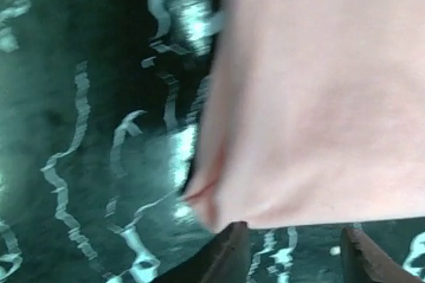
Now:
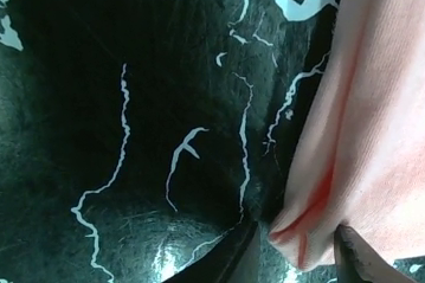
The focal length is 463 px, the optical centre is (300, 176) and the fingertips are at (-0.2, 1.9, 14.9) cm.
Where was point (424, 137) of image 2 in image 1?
[296, 123]
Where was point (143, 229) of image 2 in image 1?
[99, 187]
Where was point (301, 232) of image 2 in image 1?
[207, 197]
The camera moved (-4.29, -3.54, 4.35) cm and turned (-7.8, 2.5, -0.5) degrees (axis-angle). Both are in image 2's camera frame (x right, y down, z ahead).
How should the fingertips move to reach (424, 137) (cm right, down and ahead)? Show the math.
Same point in image 1: (296, 123)
Lens distortion: small
With the camera's turn undone = (296, 123) rotated by (7.8, -2.5, 0.5) degrees = (276, 57)
Disparity in x = 276 − 424 = -148 px
Pixels from centre = 276 − 300 = -24 px
Depth = (focal length × move right − pixels from centre × move ahead) / disparity = (463 × (-4.29) − (-24) × 4.35) / (-148) = (-1986.27 − (-104.4)) / (-148) = -1881.87 / (-148) = 12.7 cm
Right of the camera = (x − centre x) × depth / focal length = (424 − 300) × 12.7 / 463 = 3.4 cm
Down from the camera = (y − centre y) × depth / focal length = (137 − 176) × 12.7 / 463 = -1.1 cm
Offset = (right, down, depth) − fingertips = (3.4, -1.1, 12.7) − (-0.2, 1.9, 14.9) = (3.6, -3.0, -2.2) cm
Between the fingers? no
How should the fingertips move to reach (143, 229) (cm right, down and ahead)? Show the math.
Same point in image 1: (99, 187)
Lens distortion: small
With the camera's turn undone = (99, 187) rotated by (7.8, -2.5, 0.5) degrees = (73, 121)
Disparity in y = 121 − 229 = -108 px
Pixels from centre = 121 − 176 = -55 px
Depth = (focal length × move down − pixels from centre × move ahead) / disparity = (463 × (-3.54) − (-55) × 4.35) / (-108) = (-1639.02 − (-239.25)) / (-108) = -1399.77 / (-108) = 13.0 cm
Right of the camera = (x − centre x) × depth / focal length = (143 − 300) × 13.0 / 463 = -4.4 cm
Down from the camera = (y − centre y) × depth / focal length = (229 − 176) × 13.0 / 463 = 1.5 cm
Offset = (right, down, depth) − fingertips = (-4.4, 1.5, 13.0) − (-0.2, 1.9, 14.9) = (-4.2, -0.4, -1.9) cm
Between the fingers? maybe
